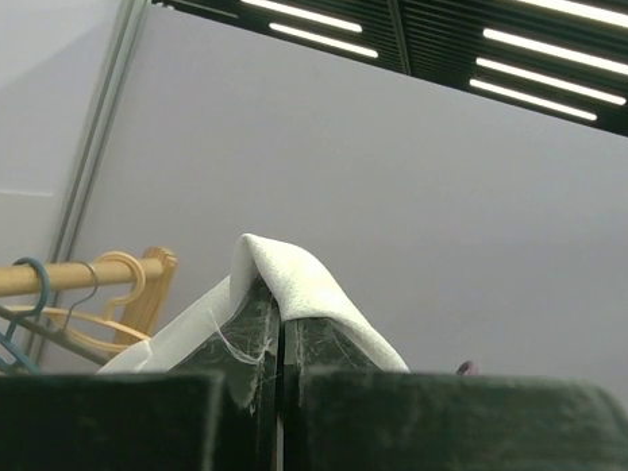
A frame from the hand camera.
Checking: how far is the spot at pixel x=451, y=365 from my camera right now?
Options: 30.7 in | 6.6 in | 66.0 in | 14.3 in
30.7 in

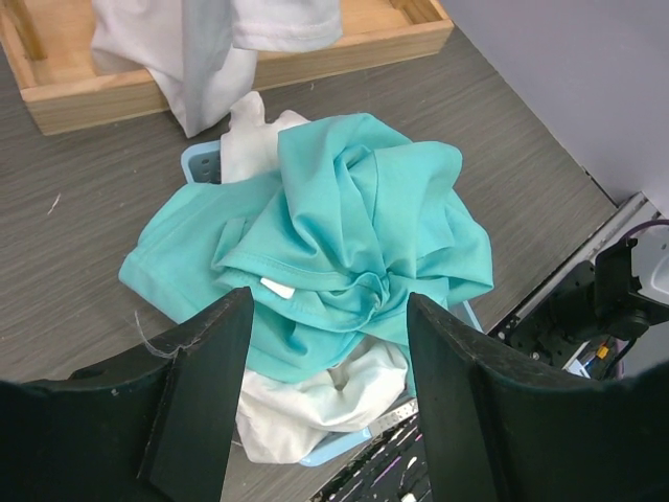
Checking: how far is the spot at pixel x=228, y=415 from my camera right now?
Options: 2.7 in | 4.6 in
4.6 in

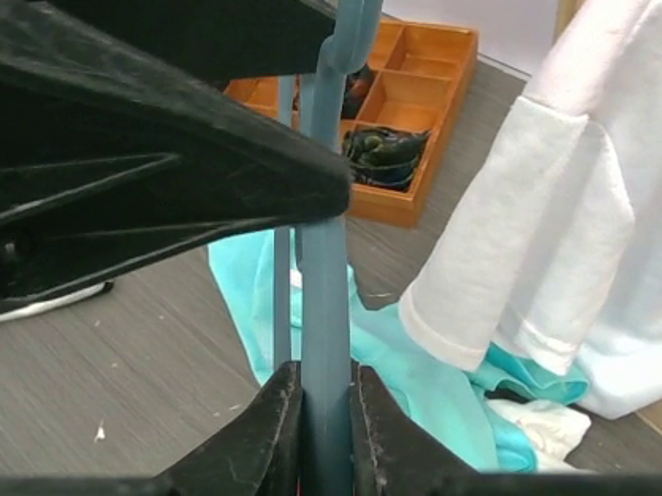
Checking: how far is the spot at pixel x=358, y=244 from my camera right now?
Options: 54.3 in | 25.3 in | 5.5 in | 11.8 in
25.3 in

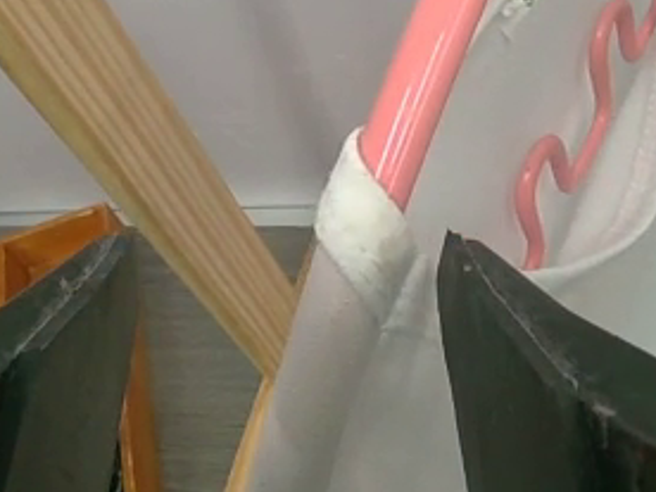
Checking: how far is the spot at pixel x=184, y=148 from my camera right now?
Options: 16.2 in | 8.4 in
16.2 in

